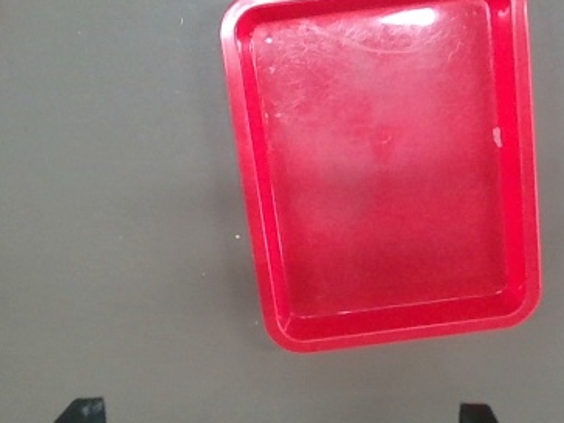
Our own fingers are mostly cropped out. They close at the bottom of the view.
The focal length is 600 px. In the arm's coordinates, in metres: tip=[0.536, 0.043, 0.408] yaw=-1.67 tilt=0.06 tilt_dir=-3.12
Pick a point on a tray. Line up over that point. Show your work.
Tray: pixel (380, 90)
Where the gripper would land: (308, 185)
Gap right in the image ≈ 0.067 m
Gap up in the image ≈ 0.087 m
Image right, in the arm's axes = (cos(yaw), sin(yaw)) = (cos(-1.67), sin(-1.67)) = (-0.099, -0.995)
Image up, in the arm's axes = (-sin(yaw), cos(yaw)) = (0.995, -0.099)
Move = gap right · image right + gap up · image up = 0.067 · (-0.099, -0.995) + 0.087 · (0.995, -0.099) = (0.080, -0.075) m
Target = tip + move = (0.536, 0.043) + (0.080, -0.075) = (0.616, -0.032) m
Length of the move = √(0.080² + (-0.075)²) = 0.110 m
Lined up before moving (within 0.02 m)? 0.110 ≥ 0.02, so no
